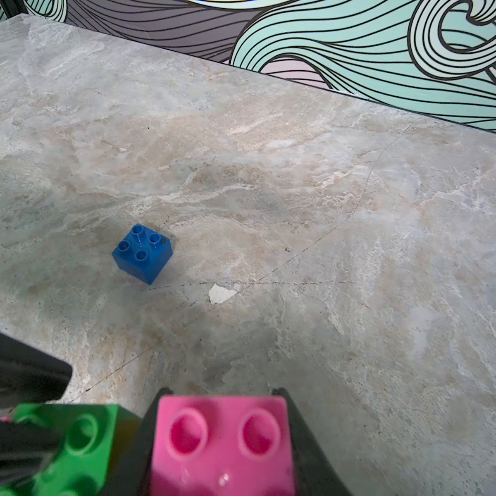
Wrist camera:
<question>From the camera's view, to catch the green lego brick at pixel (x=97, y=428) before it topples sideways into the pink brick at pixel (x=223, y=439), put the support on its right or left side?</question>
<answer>right</answer>
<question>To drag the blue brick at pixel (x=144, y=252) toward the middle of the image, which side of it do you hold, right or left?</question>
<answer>right</answer>
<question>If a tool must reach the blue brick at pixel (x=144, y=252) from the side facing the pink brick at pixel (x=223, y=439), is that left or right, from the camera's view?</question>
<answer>right</answer>
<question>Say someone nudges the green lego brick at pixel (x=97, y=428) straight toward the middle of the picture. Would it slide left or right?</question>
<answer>right</answer>
